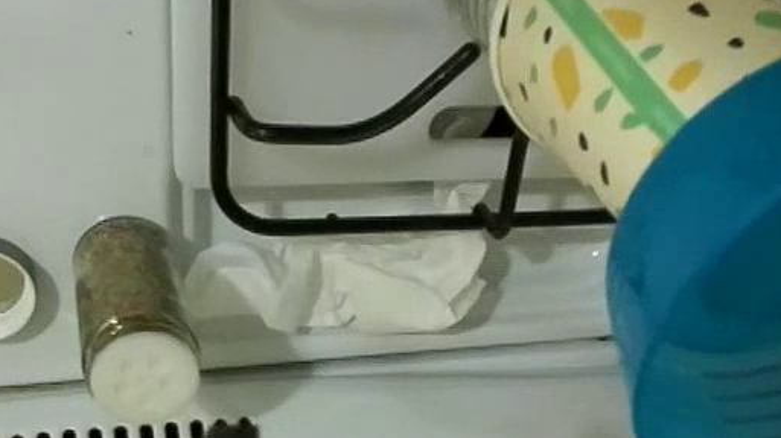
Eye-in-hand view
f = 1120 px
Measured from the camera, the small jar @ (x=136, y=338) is 39.3 cm away.
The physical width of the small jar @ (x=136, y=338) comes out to 3.8 cm.
